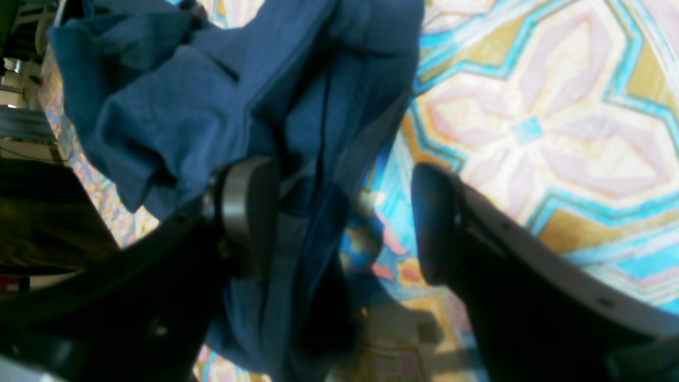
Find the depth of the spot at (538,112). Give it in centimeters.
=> 9.5
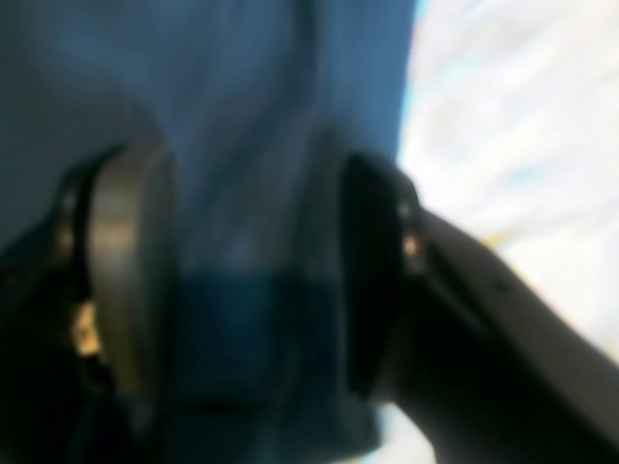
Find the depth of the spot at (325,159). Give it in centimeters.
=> 11.8
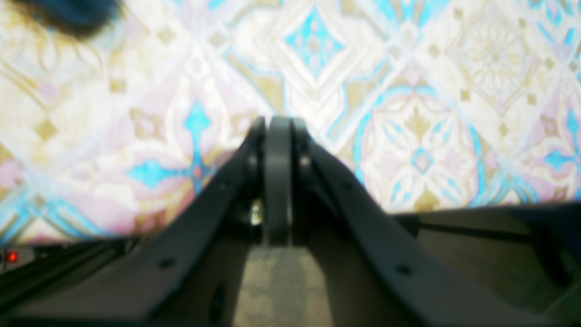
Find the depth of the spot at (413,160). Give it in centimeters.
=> 17.6
